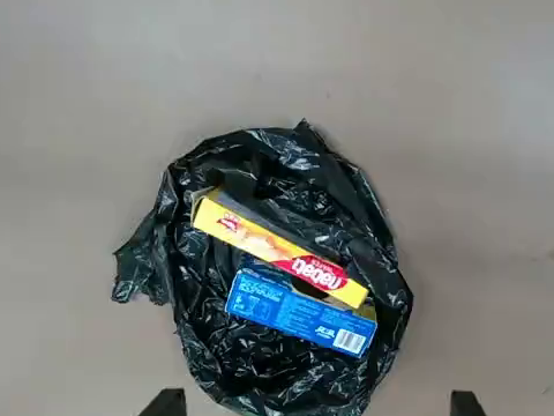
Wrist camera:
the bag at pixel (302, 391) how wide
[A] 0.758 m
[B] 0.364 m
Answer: B
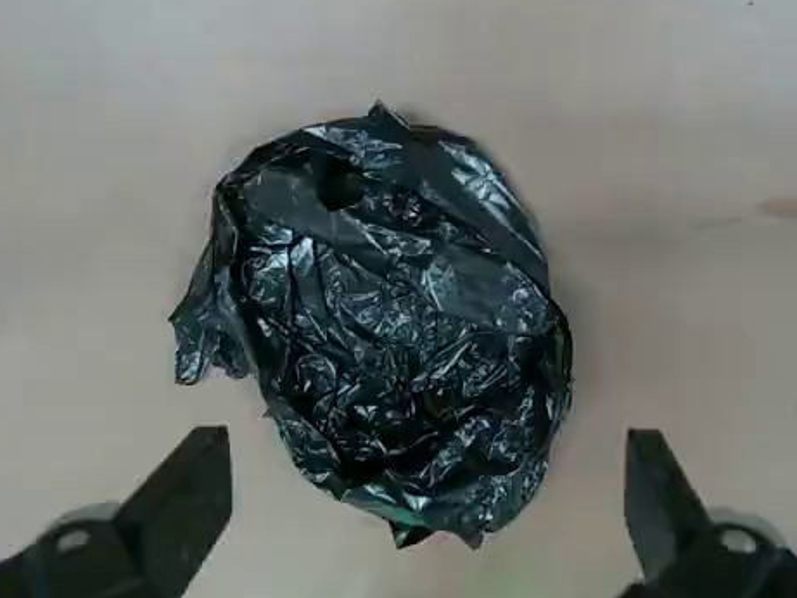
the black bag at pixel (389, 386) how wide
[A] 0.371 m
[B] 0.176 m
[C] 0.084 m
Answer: A
